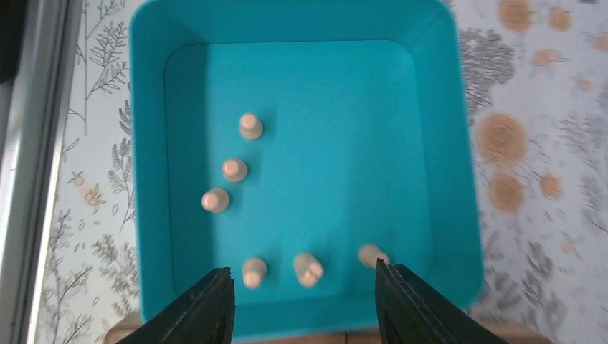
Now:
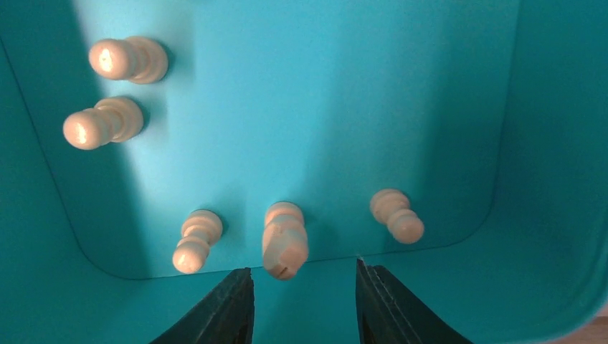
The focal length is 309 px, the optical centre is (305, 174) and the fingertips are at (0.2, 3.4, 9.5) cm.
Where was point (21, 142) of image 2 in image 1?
[165, 211]
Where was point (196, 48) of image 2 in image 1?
[262, 166]
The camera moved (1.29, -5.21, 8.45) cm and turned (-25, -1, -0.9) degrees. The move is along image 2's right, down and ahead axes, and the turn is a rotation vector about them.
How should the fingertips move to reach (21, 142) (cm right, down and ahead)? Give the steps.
In image 1: (165, 211)
Lens distortion: small
With the camera's turn undone = (165, 211) rotated by (25, 1, 0.9) degrees = (166, 71)
Parallax in x = 166 - 21 = 145 px
Pixels from centre = 166 - 305 = -139 px
Depth = (focal length * move right - pixels from centre * move ahead) / parallax = (309 * 1.29 - (-139) * 8.45) / 145 = (398.61 - (-1174.55)) / 145 = 1573.16 / 145 = 10.8 cm
Right of the camera ~ -10.1 cm
Down from the camera ~ -1.1 cm
From the fingertips = (right, down, depth) - fingertips = (-10.1, -1.1, 10.8) - (0.2, 3.4, 9.5) = (-10.3, -4.5, 1.3) cm
Between the fingers? no
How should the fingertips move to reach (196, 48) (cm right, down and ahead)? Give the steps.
In image 1: (262, 166)
Lens distortion: small
With the camera's turn undone = (262, 166) rotated by (25, 1, 0.9) degrees = (264, 20)
Parallax in x = 264 - 196 = 68 px
Pixels from centre = 264 - 305 = -41 px
Depth = (focal length * move right - pixels from centre * move ahead) / parallax = (309 * 1.29 - (-41) * 8.45) / 68 = (398.61 - (-346.45)) / 68 = 745.06 / 68 = 11.0 cm
Right of the camera = (x - centre x) * depth / focal length = (196 - 305) * 11.0 / 309 = -3.9 cm
Down from the camera = (y - centre y) * depth / focal length = (48 - 174) * 11.0 / 309 = -4.5 cm
From the fingertips = (right, down, depth) - fingertips = (-3.9, -4.5, 11.0) - (0.2, 3.4, 9.5) = (-4.1, -7.9, 1.5) cm
Between the fingers? no
